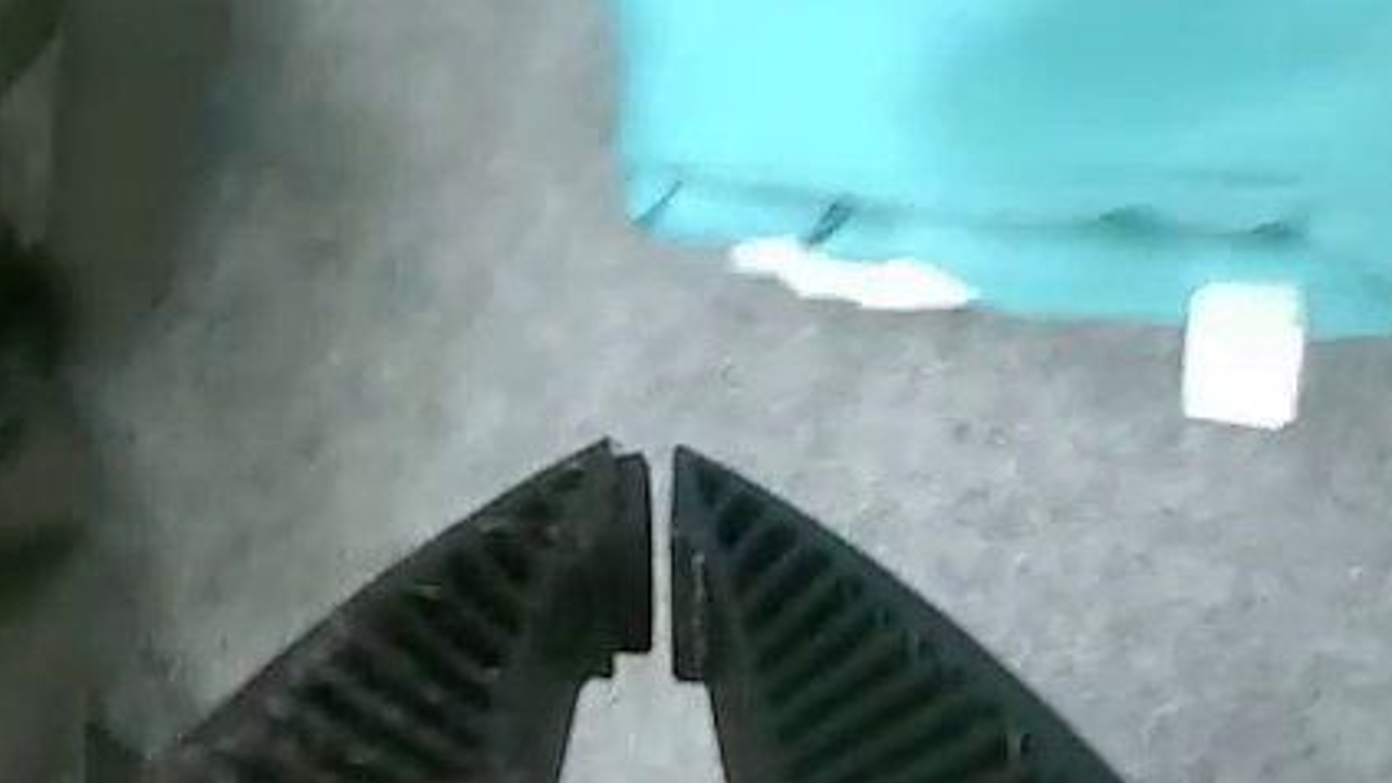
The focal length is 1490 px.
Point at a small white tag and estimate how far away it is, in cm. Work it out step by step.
Position in the image: (1242, 363)
Opposite edges: (1239, 427), (1250, 283)
Apparent size = √((1250 - 1239)² + (427 - 283)²) = 144 px
True size ≈ 2.0 cm
Depth = focal length × true size / apparent size = 1490 × 2.0 / 144 = 20.7 cm
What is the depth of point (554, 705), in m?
0.113
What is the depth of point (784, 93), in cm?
20.0
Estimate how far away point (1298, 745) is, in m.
0.267
